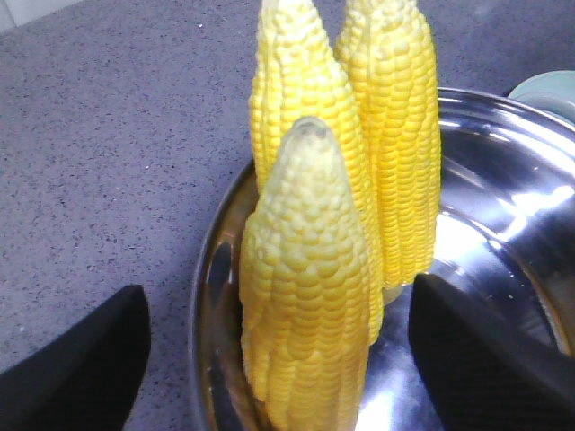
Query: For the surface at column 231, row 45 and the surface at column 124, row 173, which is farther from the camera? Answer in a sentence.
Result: Between the surface at column 124, row 173 and the surface at column 231, row 45, the one that lies farther from the camera is the surface at column 231, row 45.
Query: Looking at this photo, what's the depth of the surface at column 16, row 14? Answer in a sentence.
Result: Looking through the camera, the surface at column 16, row 14 is about 41.7 cm away.
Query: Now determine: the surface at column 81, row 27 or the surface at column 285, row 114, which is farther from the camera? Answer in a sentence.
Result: Of the surface at column 81, row 27 and the surface at column 285, row 114, the one with the larger depth is the surface at column 81, row 27.
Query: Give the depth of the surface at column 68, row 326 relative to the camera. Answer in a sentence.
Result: The z-distance from the camera to the surface at column 68, row 326 is 29.5 cm.
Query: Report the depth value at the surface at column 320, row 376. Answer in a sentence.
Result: The camera sees the surface at column 320, row 376 at a depth of 15.6 cm.
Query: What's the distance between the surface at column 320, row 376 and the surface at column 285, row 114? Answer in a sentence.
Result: The distance from the surface at column 320, row 376 to the surface at column 285, row 114 is 9.2 cm.
